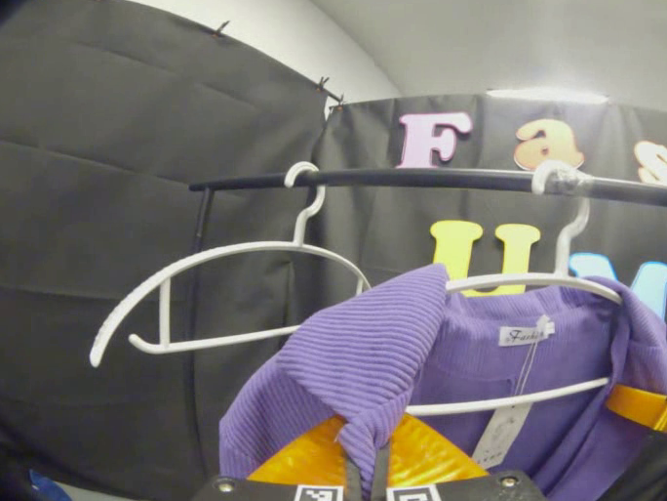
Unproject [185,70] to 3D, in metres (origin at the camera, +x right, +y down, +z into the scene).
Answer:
(-0.559, -0.740, 0.867)

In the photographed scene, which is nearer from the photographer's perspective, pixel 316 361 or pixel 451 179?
pixel 316 361

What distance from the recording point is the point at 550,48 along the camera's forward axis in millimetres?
1495

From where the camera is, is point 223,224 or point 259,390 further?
point 223,224

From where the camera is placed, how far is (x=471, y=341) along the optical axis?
20.4cm

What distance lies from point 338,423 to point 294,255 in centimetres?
104.1

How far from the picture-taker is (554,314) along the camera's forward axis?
0.210 meters

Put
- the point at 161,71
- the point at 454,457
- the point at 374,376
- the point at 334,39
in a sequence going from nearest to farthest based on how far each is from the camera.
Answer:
the point at 454,457
the point at 374,376
the point at 161,71
the point at 334,39

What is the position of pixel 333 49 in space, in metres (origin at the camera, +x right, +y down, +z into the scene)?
(-0.044, -1.820, 2.005)

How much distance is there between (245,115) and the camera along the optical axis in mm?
1076

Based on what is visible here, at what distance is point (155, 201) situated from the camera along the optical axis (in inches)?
32.66

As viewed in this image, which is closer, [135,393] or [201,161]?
[135,393]

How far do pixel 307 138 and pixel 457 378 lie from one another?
1.312 meters

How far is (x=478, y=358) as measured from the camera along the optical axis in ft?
0.663

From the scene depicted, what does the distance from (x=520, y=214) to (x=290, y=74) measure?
1211 mm

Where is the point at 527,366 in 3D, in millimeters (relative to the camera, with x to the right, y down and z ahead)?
(153, 107, 198)

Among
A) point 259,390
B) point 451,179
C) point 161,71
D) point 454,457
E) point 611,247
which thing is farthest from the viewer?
point 161,71

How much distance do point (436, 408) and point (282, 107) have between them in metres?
1.352

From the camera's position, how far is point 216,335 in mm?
952

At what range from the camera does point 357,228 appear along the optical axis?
108.3cm

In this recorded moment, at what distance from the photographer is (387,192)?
106.2cm

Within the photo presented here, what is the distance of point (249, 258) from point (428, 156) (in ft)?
2.524

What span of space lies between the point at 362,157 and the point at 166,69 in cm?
87.1
